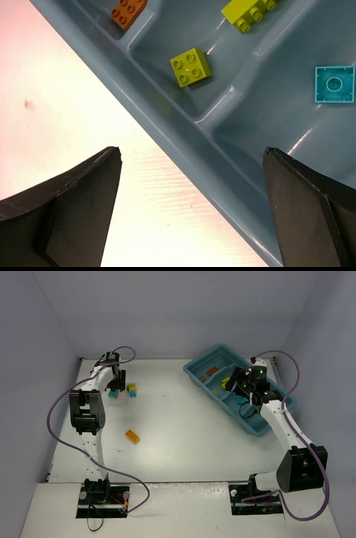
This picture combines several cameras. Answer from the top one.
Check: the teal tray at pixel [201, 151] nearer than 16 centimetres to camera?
No
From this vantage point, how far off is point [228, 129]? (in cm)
Close to 29.1 centimetres.
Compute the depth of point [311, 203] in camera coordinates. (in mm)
About 88 millimetres.
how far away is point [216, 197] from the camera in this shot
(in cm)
It's roughly 23.8 centimetres from the lens.
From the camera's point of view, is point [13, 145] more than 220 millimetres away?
Yes
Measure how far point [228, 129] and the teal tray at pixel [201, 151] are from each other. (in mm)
48 millimetres
